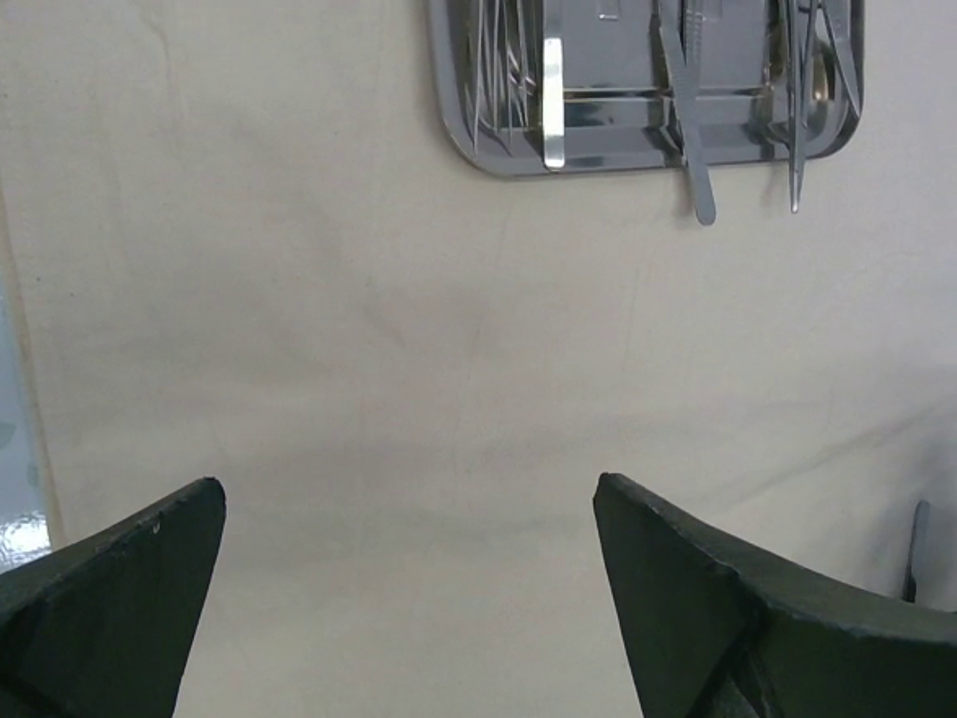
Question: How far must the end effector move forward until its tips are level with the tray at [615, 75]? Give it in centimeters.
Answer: 22.0 cm

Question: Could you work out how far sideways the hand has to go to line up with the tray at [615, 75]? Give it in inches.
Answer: Right: 3.5 in

